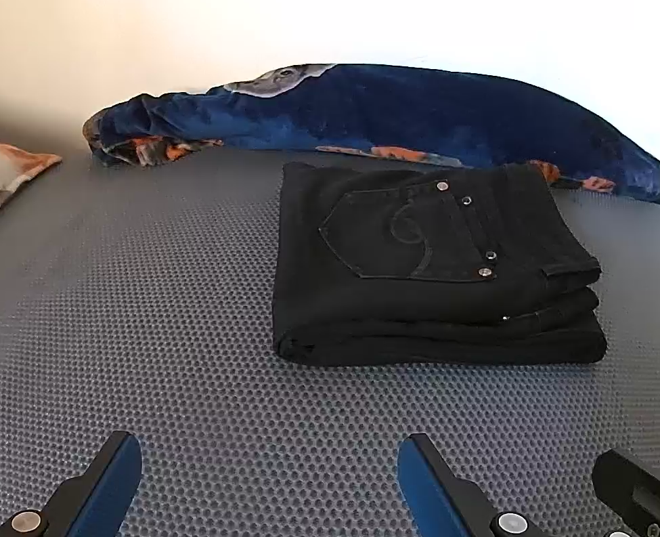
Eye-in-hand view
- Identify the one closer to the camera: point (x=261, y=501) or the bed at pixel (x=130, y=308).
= point (x=261, y=501)
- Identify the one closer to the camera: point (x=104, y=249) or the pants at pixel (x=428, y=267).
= pants at pixel (x=428, y=267)
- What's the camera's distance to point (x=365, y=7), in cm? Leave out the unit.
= 46.8
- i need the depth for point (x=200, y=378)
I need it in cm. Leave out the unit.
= 25.7
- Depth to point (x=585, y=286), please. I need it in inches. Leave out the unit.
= 11.2
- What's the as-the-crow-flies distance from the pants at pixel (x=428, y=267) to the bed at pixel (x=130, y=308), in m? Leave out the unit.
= 0.234
